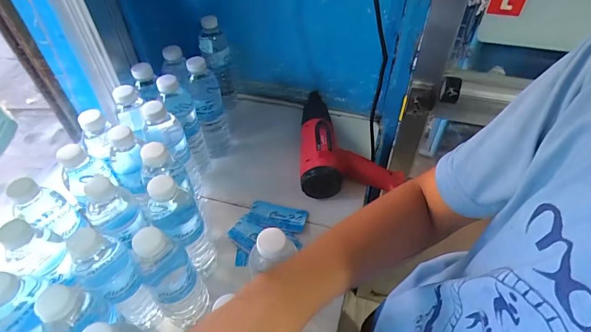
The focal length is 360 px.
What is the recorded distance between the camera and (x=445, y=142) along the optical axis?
0.775 metres

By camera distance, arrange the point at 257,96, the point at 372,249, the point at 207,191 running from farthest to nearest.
the point at 257,96
the point at 207,191
the point at 372,249

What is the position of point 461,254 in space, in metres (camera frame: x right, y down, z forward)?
(0.211, 0.112, 0.455)

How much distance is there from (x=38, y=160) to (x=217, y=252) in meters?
0.588

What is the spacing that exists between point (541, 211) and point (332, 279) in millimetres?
154

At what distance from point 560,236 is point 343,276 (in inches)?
5.92

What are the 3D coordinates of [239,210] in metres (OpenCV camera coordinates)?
(-0.103, 0.081, 0.657)

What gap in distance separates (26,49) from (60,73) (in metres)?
0.085

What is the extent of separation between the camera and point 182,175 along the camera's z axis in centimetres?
49.8

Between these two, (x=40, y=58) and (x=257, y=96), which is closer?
(x=40, y=58)

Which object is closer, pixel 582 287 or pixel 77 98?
pixel 582 287

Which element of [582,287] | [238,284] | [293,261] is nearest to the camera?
[582,287]

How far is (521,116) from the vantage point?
27.8cm

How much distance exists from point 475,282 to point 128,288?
0.375 m

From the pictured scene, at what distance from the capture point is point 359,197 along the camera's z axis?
2.183 feet

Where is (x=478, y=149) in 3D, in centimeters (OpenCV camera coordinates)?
(15.9, -1.5, 30.9)

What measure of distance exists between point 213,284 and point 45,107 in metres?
0.573

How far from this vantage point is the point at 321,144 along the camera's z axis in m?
0.670

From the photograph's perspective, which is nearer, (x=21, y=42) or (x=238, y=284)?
(x=238, y=284)

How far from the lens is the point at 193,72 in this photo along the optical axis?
611mm

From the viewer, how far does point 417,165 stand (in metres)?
0.812

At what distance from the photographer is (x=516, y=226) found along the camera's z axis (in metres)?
0.250

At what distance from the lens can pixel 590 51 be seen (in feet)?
0.766
